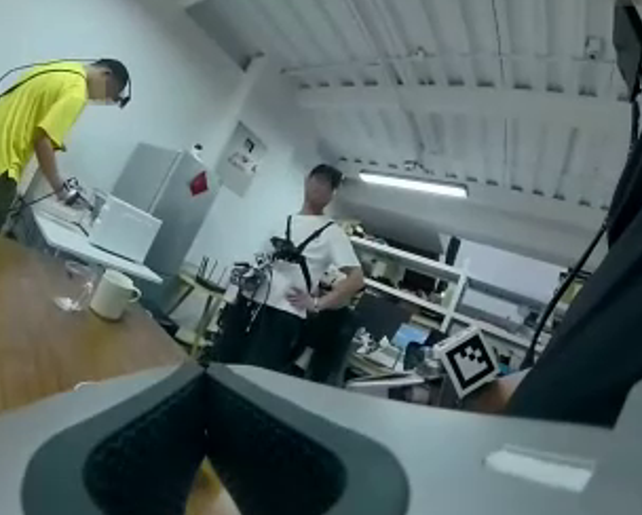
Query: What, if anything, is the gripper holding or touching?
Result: The gripper does not appear to be holding anything.
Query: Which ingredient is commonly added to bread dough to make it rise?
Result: Yeast
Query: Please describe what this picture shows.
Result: The picture shows a tilted view of an indoor room in which two people stand near tables, a refrigerator and shelves, with dark gripper fingers in the foreground.
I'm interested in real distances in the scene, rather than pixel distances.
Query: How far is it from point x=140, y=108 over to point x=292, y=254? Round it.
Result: approx. 1.6 meters
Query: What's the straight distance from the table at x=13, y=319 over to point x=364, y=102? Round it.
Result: approx. 2.9 meters
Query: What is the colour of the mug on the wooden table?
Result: White
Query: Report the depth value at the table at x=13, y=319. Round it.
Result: approx. 0.4 meters
